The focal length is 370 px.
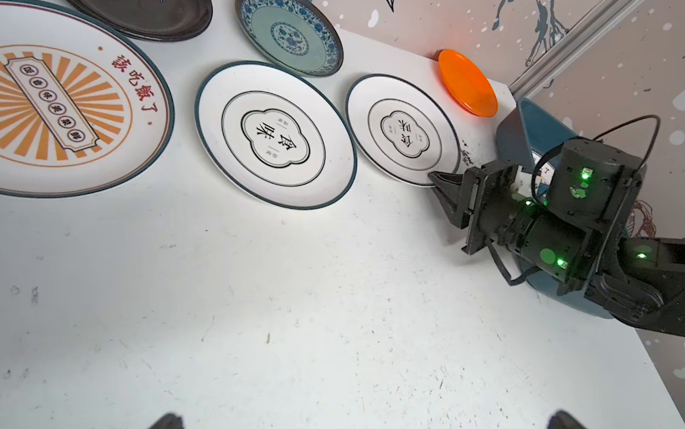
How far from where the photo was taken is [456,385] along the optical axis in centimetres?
39.1

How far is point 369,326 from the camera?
1.213 feet

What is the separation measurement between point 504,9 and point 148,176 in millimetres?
669

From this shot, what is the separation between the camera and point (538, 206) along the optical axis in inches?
15.00

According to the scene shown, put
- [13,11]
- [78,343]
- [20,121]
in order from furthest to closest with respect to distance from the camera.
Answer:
1. [13,11]
2. [20,121]
3. [78,343]

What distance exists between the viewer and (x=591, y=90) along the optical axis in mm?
757

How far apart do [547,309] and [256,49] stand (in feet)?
1.711

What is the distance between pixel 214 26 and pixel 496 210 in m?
0.383

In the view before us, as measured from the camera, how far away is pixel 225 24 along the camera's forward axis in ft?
1.519

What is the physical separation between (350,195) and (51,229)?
10.69 inches

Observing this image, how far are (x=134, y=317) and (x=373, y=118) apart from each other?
37.4 cm

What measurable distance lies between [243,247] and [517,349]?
35.9 cm

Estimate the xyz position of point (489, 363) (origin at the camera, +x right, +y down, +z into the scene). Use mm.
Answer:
(173, 163, 428)

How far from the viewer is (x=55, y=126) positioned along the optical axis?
305mm

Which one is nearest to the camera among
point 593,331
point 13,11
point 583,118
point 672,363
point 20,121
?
point 20,121

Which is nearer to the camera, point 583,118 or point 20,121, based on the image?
point 20,121

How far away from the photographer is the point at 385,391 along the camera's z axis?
0.346 meters

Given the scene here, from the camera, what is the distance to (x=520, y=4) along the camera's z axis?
67.9cm

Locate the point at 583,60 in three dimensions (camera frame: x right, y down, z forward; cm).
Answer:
(51.8, -30.7, 77.2)

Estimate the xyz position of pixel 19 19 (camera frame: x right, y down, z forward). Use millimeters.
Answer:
(-263, -149, 323)

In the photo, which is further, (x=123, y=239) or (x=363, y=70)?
(x=363, y=70)

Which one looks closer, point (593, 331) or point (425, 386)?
point (425, 386)

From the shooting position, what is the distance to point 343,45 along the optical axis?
57.5 centimetres
